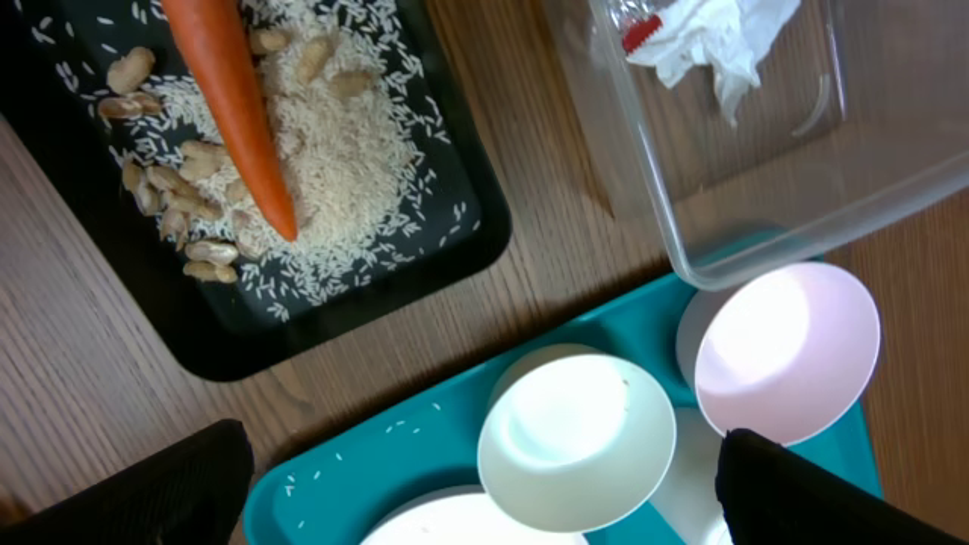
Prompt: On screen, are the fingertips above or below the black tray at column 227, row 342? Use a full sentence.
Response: In the frame, the fingertips are below the black tray at column 227, row 342.

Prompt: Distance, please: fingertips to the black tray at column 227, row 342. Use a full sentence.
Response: Measured at the fingertips, my distance to the black tray at column 227, row 342 is 23.6 cm.

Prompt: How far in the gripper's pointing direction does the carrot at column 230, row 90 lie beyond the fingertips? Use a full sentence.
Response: Depth-wise, along the approach, the carrot at column 230, row 90 lies in front of the fingers by 17.3 cm.

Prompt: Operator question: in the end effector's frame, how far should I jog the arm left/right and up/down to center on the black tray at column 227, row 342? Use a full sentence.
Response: To center the black tray at column 227, row 342 on the tool axis, the gripper moves 14.8 cm to the left and 8.7 cm down.

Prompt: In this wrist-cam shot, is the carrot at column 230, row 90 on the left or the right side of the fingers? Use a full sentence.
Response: In this image, the carrot at column 230, row 90 sits on the gripper's left.

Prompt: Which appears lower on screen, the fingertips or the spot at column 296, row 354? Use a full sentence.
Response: In the picture, the fingertips appear lower than the spot at column 296, row 354.

